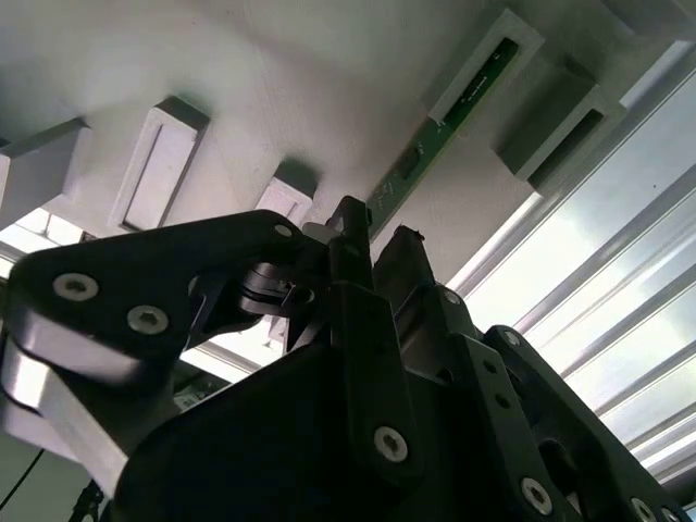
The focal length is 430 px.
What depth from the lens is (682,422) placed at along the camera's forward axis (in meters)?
0.247

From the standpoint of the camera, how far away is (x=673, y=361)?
222 millimetres

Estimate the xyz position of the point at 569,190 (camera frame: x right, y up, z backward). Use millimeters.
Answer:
(92, 28, -177)

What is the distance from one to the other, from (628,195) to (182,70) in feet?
0.593

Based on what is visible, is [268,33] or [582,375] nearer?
[268,33]

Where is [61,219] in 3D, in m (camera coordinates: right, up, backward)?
(-0.130, 0.018, -0.194)

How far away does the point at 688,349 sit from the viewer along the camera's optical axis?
0.217 m

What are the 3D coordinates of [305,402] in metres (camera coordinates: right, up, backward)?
(-0.007, -0.025, -0.074)

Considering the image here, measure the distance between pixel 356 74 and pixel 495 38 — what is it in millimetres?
48

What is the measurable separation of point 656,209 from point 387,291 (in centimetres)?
12.8

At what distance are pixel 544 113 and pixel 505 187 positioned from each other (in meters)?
0.032

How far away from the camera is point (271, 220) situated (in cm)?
11.7

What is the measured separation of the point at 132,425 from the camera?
65 mm

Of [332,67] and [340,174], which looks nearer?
[332,67]

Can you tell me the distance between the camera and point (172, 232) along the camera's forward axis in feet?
0.309

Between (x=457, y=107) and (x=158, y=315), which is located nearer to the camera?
(x=158, y=315)

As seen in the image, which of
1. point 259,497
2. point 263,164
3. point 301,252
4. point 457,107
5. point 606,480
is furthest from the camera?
point 263,164

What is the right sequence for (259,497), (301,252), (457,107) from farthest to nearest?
1. (457,107)
2. (301,252)
3. (259,497)

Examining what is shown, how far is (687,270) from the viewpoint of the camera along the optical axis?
0.194 metres

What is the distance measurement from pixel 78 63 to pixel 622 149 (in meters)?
0.205

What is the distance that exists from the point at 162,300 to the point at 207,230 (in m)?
0.028

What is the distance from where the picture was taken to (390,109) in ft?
0.511

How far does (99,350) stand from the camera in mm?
65
